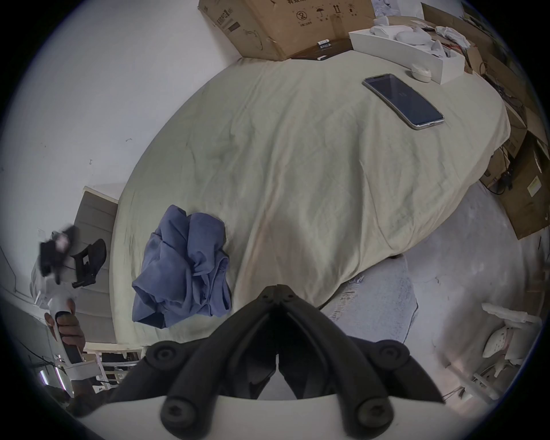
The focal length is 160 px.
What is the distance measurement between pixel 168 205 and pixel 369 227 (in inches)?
16.51

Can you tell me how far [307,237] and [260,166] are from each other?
0.442 ft

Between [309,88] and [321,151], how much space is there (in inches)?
7.38

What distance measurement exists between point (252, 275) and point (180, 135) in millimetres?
601

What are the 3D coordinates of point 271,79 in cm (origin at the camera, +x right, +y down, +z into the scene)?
(-1.0, -39.0, 34.2)

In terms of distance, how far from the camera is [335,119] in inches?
8.28

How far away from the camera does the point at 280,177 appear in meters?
0.221

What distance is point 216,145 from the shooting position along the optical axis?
12.98 inches

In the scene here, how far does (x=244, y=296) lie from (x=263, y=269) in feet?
0.148

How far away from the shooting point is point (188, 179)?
34.0 centimetres

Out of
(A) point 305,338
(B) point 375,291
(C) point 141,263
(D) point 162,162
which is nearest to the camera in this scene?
(A) point 305,338

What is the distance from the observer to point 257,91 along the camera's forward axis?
0.342 meters

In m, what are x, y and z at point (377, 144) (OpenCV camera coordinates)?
(0.132, -0.097, 0.168)

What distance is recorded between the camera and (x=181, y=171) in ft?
1.219

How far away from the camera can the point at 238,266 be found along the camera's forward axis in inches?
8.20

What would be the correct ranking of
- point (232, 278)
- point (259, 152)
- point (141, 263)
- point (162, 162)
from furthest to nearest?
point (162, 162)
point (141, 263)
point (259, 152)
point (232, 278)

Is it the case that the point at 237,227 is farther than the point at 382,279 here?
Yes

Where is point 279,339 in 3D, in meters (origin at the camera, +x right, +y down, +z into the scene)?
(0.003, 0.074, 0.084)

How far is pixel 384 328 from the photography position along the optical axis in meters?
0.104

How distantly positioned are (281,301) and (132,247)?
0.630 meters

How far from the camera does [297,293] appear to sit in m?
0.167

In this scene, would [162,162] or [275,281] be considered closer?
[275,281]
